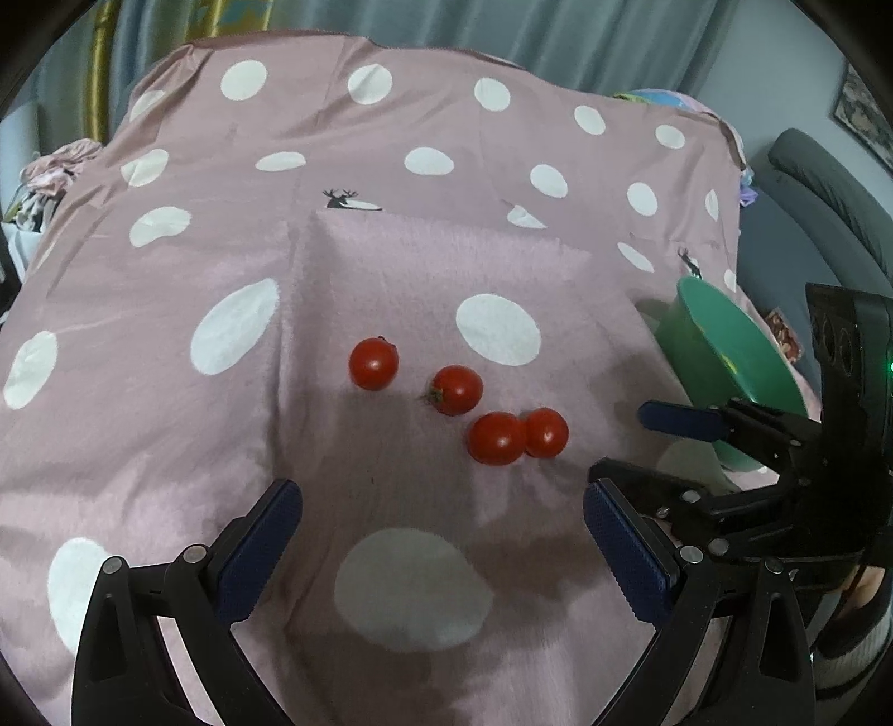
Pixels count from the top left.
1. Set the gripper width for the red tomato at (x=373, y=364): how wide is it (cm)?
2.7cm
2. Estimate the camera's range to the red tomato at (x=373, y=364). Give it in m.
0.180m
